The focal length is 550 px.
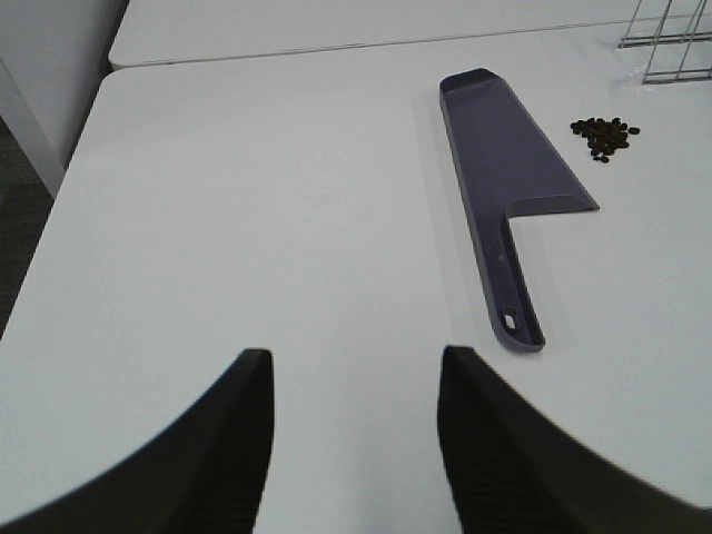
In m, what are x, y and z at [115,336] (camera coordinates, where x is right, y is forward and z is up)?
(-0.187, 0.432, -0.073)

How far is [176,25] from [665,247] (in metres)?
0.66

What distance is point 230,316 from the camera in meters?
0.44

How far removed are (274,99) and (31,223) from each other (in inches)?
52.98

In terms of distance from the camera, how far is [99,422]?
0.39m

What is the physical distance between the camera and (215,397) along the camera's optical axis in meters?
0.09

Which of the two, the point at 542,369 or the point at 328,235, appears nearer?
the point at 542,369

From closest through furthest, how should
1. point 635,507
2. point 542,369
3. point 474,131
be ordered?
point 635,507
point 542,369
point 474,131

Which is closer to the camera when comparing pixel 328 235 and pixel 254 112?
pixel 328 235

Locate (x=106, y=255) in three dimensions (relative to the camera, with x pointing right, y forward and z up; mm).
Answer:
(-219, 489, -11)

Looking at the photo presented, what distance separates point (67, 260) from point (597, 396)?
1.449 feet

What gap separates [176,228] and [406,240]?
21.1cm

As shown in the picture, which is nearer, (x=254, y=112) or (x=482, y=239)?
(x=482, y=239)

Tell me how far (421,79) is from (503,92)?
0.10m

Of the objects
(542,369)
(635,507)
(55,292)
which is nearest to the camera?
(635,507)

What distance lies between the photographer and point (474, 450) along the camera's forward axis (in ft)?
0.31

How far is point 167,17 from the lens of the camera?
774 millimetres

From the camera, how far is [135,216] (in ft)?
1.70

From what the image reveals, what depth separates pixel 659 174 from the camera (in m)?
0.52

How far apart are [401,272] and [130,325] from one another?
0.726 feet

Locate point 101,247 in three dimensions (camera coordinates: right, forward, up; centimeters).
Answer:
(-22.6, 49.5, -0.4)

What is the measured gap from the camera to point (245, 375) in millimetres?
101

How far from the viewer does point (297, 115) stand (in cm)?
61.2
